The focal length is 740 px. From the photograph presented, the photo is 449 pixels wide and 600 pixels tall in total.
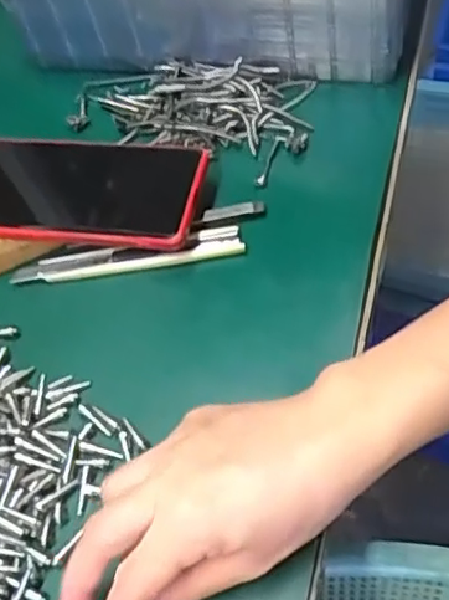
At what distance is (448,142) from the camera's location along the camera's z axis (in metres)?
0.818

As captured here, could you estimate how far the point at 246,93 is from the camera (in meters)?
0.503

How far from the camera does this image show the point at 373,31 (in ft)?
1.532

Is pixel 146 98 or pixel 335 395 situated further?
pixel 146 98

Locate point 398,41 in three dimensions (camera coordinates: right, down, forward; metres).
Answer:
(0.113, -0.167, 0.471)

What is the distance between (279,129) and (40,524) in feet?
0.939

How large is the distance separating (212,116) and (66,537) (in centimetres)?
28.3

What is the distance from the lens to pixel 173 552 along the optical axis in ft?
1.003

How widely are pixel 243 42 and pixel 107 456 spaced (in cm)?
29.0

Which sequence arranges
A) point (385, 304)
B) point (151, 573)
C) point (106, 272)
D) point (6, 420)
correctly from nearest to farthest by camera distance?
point (151, 573) → point (6, 420) → point (106, 272) → point (385, 304)

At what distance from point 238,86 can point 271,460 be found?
28.8 centimetres

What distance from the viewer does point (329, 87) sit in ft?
1.692

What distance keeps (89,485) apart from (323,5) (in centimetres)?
31.7

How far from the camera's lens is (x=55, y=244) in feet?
1.509

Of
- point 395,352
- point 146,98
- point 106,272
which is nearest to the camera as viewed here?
point 395,352

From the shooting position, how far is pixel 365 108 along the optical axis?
1.689 feet

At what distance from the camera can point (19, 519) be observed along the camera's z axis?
1.219 feet

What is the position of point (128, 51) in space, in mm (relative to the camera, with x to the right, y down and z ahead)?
(-68, -176, 526)

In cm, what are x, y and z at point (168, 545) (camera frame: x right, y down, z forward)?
(-2.3, 10.0, 30.7)

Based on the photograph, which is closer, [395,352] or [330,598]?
[395,352]

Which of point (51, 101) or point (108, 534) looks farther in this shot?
point (51, 101)

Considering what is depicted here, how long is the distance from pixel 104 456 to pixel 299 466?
12.2cm

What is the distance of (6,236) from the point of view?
1.504 feet
